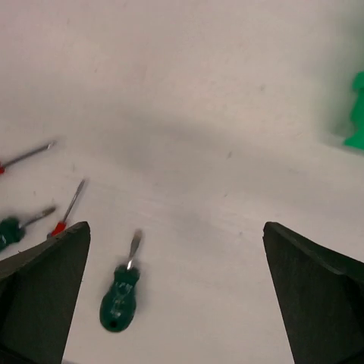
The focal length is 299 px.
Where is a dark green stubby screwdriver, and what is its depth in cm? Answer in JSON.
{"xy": [119, 299], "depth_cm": 27.2}
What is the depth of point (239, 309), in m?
0.308
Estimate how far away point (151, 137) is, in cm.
26.6
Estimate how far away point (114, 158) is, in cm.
26.9
